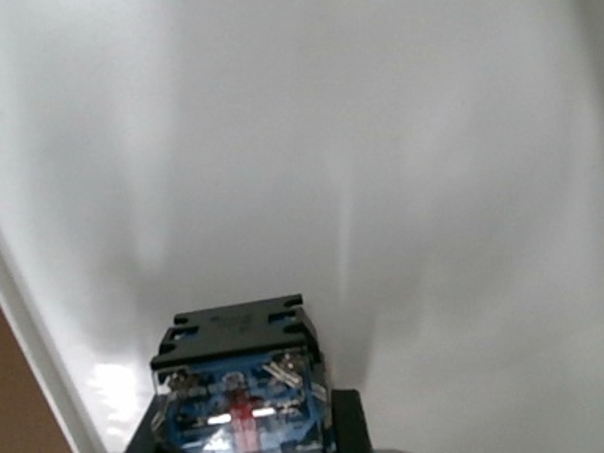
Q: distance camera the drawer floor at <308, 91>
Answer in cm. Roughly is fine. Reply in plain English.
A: Maybe 16 cm.
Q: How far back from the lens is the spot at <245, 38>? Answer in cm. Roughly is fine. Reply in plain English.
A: Depth: 15 cm.
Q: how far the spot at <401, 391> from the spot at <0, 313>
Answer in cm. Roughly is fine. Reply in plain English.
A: Somewhere around 12 cm.
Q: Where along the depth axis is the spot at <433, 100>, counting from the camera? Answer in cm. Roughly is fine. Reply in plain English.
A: Depth: 16 cm.
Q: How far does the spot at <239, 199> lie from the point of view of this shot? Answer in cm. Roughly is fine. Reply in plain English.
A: It's 16 cm away.
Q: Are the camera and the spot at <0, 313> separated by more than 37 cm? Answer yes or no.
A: no
